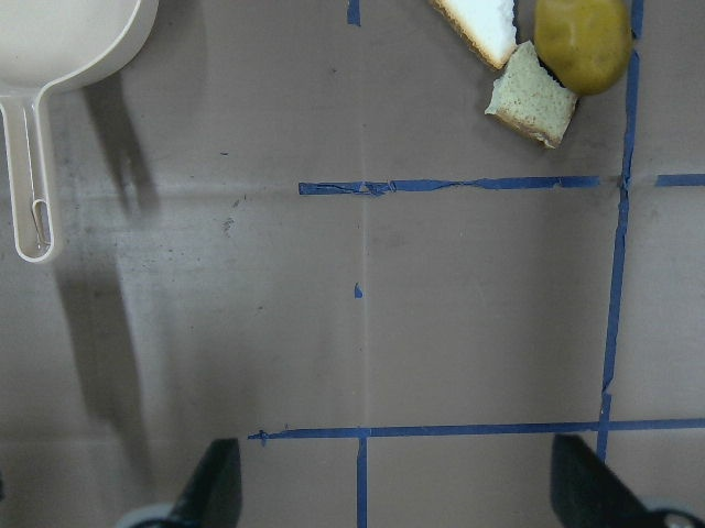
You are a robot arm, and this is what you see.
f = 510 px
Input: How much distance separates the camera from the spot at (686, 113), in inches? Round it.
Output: 17 in, roughly.
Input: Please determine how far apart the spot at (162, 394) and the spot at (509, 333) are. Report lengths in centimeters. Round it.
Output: Straight line: 34 cm.
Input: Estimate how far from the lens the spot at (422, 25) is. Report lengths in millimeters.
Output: I'd estimate 429 mm.
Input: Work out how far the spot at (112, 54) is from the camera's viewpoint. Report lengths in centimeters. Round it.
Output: Looks like 39 cm.
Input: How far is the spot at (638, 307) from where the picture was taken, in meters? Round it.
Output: That's 0.48 m.
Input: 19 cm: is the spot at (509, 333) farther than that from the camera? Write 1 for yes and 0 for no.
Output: 1
